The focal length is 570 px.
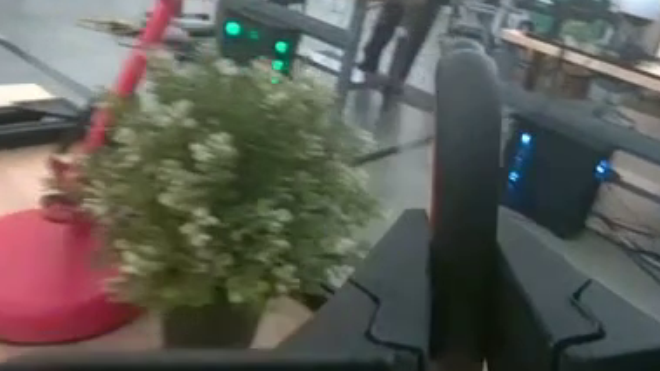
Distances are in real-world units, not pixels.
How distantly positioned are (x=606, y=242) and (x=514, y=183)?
1.708 feet

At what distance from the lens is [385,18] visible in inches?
135.23

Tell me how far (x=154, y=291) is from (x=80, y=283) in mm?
139

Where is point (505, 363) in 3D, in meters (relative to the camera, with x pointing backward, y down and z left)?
(-0.076, 0.024, -0.024)

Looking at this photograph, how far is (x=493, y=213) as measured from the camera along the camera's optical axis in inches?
3.32

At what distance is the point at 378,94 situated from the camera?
12.558 feet

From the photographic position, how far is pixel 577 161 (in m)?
2.439

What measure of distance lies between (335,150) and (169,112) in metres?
0.095

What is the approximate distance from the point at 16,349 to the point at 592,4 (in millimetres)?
2779

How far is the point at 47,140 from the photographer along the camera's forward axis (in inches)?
26.02

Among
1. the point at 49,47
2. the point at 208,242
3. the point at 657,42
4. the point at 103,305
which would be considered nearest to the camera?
the point at 208,242

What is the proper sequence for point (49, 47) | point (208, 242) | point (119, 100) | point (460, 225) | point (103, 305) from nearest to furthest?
point (460, 225) → point (208, 242) → point (119, 100) → point (103, 305) → point (49, 47)

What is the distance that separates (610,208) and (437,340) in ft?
10.164

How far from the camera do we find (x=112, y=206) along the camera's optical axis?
1.040 feet

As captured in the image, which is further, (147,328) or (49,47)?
(49,47)

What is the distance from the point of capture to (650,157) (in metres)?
2.483

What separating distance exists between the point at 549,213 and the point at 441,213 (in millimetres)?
2671

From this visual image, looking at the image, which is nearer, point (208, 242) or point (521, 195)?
point (208, 242)

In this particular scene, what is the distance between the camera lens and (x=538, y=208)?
2.586 meters

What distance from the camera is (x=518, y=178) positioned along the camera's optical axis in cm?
262.6

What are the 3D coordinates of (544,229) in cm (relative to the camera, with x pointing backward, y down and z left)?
(-258.5, 20.5, -101.2)

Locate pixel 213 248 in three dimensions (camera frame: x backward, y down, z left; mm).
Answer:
(-308, 32, 60)

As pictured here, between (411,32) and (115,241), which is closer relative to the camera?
(115,241)
